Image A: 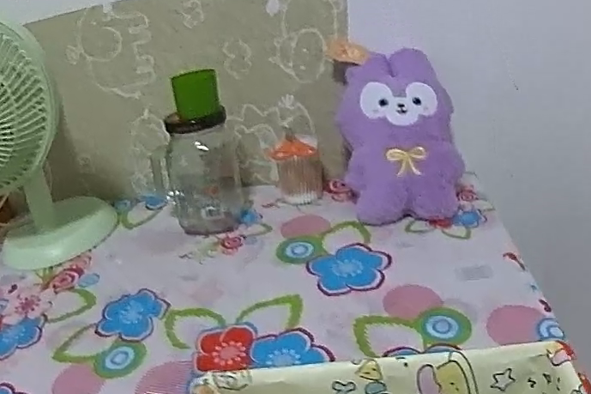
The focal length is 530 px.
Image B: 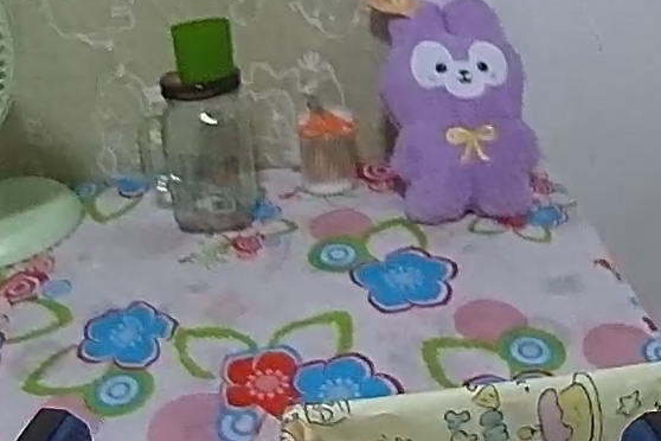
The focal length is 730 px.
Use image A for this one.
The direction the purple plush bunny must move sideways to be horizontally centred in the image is left.
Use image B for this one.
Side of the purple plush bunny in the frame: right.
